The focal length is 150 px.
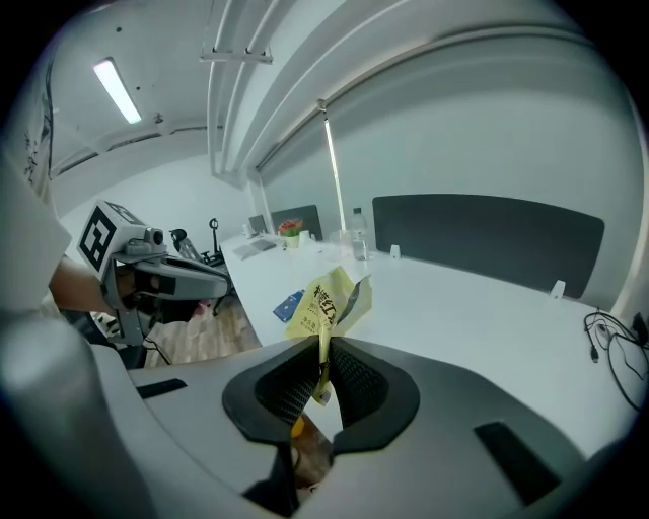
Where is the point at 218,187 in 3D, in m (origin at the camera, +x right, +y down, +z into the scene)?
(-2.070, -1.478, 2.455)

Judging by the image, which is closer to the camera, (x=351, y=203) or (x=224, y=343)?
(x=351, y=203)

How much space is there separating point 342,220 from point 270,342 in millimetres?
1050

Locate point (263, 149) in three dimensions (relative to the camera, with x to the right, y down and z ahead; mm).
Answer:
(-779, -1427, 1596)

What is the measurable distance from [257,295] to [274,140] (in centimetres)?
176.5

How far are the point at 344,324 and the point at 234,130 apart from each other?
217.8 centimetres

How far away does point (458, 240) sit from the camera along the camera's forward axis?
394mm

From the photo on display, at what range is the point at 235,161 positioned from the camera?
6.871 ft

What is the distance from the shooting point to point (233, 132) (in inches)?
50.15

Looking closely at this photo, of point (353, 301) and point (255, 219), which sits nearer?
point (353, 301)

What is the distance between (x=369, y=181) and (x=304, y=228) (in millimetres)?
525

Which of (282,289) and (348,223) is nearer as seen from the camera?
(282,289)

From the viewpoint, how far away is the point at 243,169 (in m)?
2.211

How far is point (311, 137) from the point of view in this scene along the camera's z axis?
3.548 feet

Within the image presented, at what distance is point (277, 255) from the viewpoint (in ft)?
3.072

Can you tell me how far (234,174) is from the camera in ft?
8.483

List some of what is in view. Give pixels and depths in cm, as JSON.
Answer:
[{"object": "yellow wrapper", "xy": [330, 299], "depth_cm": 12.3}]

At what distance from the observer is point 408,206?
48.7cm
